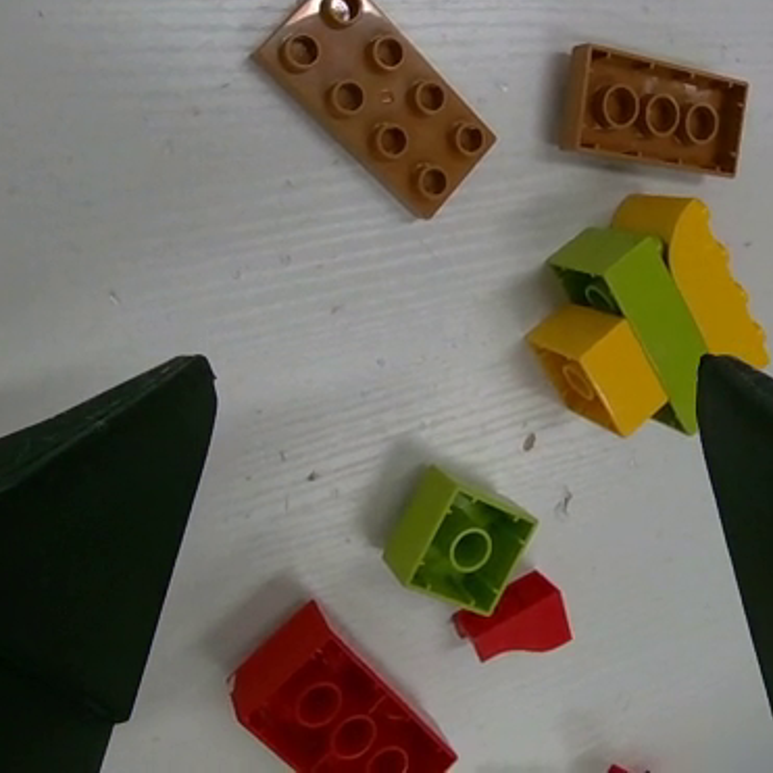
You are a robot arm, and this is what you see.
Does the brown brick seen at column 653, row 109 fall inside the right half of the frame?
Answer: yes
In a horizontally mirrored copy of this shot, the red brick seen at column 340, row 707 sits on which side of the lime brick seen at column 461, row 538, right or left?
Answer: right
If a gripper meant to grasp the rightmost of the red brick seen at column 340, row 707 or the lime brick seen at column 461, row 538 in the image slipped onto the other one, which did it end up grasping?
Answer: the red brick
